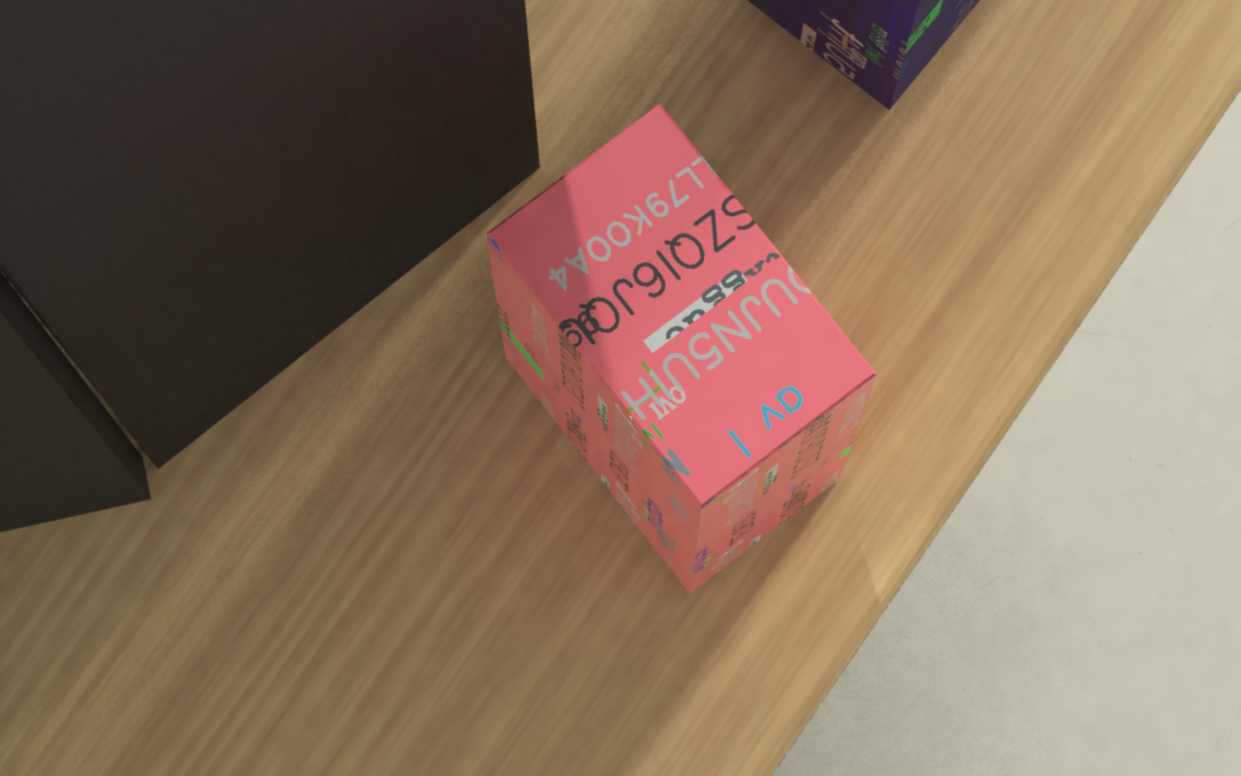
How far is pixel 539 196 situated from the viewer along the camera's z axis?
95.9 cm

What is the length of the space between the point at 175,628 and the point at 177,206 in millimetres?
244

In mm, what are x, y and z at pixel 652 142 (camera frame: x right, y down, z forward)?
(9, -68, 962)

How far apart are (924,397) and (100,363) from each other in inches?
11.26

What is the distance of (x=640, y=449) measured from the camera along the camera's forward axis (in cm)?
97.4

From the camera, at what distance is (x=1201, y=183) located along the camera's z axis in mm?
2062

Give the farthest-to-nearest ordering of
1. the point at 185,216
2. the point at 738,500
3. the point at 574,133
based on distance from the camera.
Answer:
1. the point at 574,133
2. the point at 738,500
3. the point at 185,216

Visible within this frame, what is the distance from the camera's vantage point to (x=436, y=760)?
1.096m

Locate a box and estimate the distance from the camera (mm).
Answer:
(676,347), 950 mm

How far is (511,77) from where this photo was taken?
3.333 ft

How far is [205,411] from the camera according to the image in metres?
1.094

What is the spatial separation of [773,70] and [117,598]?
272 millimetres

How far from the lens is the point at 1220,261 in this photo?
205.3 centimetres

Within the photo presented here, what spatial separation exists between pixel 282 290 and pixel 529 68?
0.326ft

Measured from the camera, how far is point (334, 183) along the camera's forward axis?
0.980m

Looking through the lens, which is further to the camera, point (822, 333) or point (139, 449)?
point (139, 449)

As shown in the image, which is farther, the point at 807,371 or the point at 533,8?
the point at 533,8

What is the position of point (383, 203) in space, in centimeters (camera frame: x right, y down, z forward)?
(-7.0, -5.5, 103.4)
